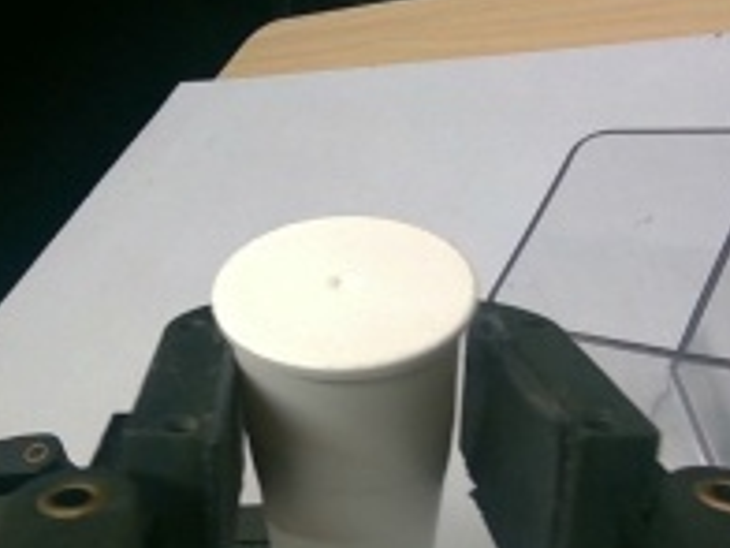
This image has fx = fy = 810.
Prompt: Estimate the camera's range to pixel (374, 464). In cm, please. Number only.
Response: 8.4

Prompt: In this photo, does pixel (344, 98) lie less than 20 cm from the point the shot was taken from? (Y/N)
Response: N

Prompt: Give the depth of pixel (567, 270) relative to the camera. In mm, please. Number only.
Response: 211

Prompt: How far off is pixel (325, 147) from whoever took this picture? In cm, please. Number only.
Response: 47.2

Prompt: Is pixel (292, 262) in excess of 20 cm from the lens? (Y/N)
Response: N

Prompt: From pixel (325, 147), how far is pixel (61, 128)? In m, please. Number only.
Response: 0.890

